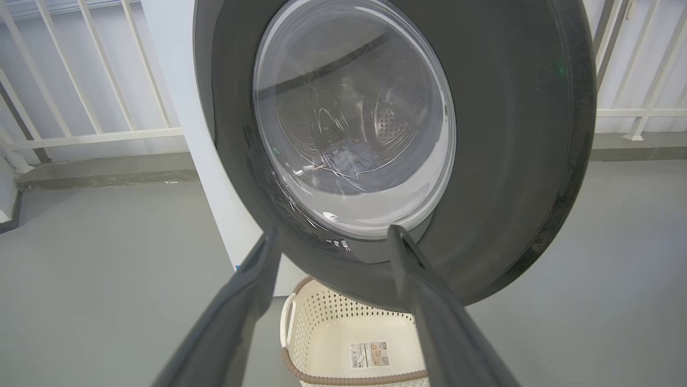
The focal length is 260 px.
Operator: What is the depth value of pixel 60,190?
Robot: 1244 millimeters
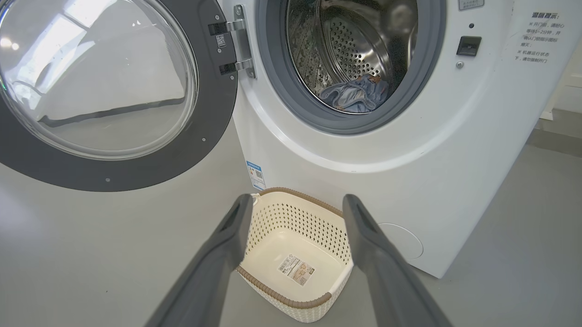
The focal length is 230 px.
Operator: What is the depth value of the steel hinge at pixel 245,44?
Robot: 446 millimeters
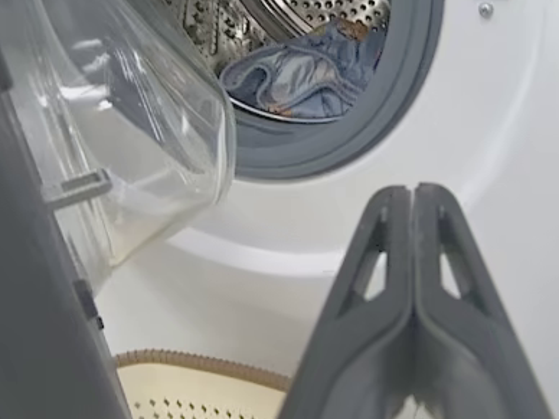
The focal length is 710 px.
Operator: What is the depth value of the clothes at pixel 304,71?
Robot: 593 millimeters
